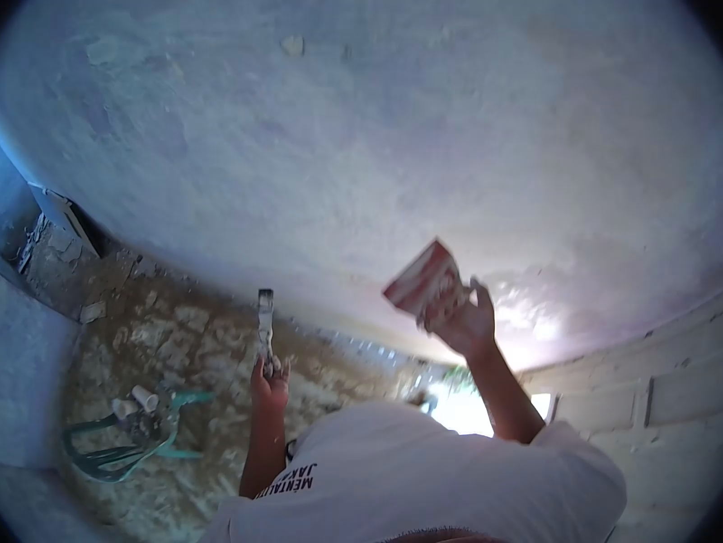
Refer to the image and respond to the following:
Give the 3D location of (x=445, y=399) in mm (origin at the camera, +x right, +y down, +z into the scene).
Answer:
(476, 712, 1391)

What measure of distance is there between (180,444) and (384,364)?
1.318 meters

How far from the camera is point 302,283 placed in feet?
3.305

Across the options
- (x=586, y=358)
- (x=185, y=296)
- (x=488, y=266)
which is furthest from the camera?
(x=185, y=296)

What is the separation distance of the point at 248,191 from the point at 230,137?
16.0cm

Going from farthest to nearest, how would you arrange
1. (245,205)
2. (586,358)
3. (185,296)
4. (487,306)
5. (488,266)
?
1. (185,296)
2. (586,358)
3. (245,205)
4. (488,266)
5. (487,306)

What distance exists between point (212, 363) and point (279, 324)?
47.7 cm

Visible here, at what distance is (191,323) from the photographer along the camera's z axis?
1.460m

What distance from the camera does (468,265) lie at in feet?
1.895

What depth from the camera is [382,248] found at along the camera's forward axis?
2.079 feet

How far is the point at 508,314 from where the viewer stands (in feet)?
2.334

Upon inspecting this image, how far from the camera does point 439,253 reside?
0.429 m

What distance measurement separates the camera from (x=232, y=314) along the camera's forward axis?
1.530 meters

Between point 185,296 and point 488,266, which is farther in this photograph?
point 185,296

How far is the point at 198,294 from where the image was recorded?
155.7 cm

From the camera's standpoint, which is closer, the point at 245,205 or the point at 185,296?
the point at 245,205

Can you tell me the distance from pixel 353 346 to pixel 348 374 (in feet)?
0.526

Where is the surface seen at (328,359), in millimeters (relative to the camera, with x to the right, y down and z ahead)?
(-177, 477, 1449)

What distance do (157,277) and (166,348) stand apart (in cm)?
53.0

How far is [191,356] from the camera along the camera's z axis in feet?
4.509

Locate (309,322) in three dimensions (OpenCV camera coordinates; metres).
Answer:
(-0.279, 0.272, 1.455)

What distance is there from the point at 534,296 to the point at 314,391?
117.1cm
